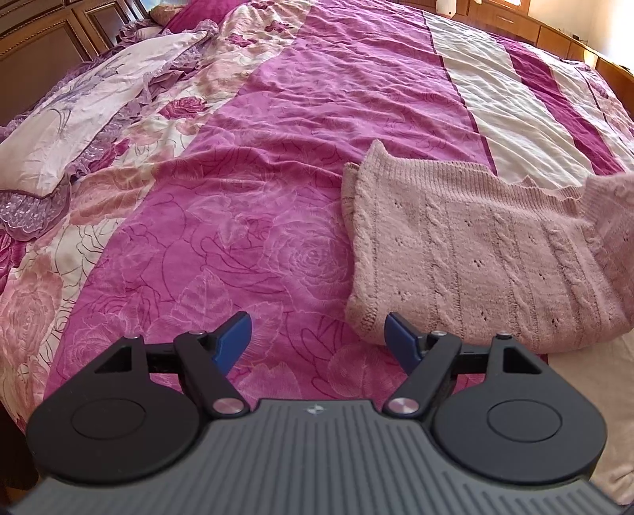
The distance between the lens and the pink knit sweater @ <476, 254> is 23.4 cm.
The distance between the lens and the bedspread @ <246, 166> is 33.0 cm.
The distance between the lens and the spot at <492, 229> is 25.1 cm.
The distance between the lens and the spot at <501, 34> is 142.6 cm.
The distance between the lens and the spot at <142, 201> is 29.2 cm.
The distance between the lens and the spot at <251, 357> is 19.3 cm.
